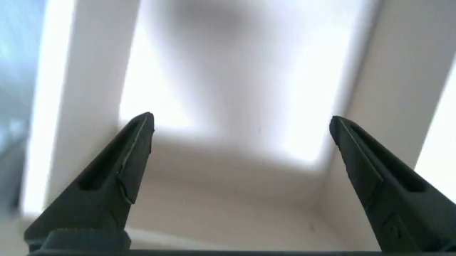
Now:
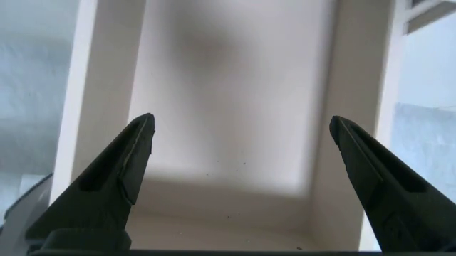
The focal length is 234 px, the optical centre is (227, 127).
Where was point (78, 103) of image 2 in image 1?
[73, 33]
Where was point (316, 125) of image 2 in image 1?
[345, 95]
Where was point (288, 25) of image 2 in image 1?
out of view
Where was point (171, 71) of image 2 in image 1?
[186, 13]
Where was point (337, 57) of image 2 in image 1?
[389, 14]
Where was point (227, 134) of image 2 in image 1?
[244, 95]
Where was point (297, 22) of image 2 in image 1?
out of view
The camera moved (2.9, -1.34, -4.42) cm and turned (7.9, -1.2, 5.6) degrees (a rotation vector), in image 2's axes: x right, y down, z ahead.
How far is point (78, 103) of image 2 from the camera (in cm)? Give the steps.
Match in image 1: (73, 33)
Lens distortion: small
Corrected for the turn = (73, 33) rotated by (-7.9, 1.2, -5.6) degrees = (79, 84)
Shift in y = 84 - 103 = -19 px
Pixels from centre = 84 - 127 = -43 px
Depth = (focal length · move down - pixels from centre · move ahead) / shift = (234 · (-1.34) - (-43) · (-4.42)) / (-19) = (-313.56 - 190.06) / (-19) = -503.62 / (-19) = 26.5 cm
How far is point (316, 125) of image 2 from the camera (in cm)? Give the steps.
Match in image 1: (345, 95)
Lens distortion: small
Corrected for the turn = (345, 95) rotated by (-7.9, 1.2, -5.6) degrees = (348, 116)
Shift in x = 348 - 316 = 32 px
Pixels from centre = 348 - 227 = 121 px
Depth = (focal length · move right - pixels from centre · move ahead) / shift = (234 · 2.9 - 121 · (-4.42)) / 32 = (678.6 - (-534.82)) / 32 = 1213.42 / 32 = 37.9 cm
